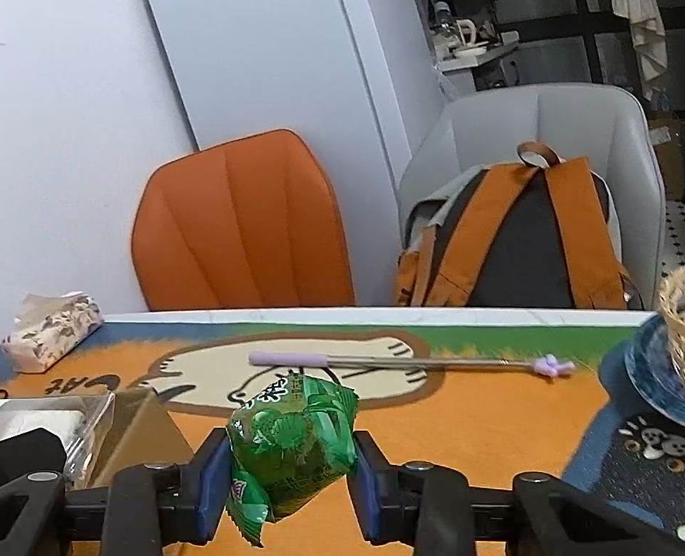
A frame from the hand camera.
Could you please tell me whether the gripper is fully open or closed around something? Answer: Closed around a wrapped item
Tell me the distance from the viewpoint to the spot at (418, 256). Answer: About 85.1 cm
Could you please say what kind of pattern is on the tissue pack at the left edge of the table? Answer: A floral pattern
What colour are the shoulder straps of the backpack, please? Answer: The backpack's shoulder straps are orange-brown.
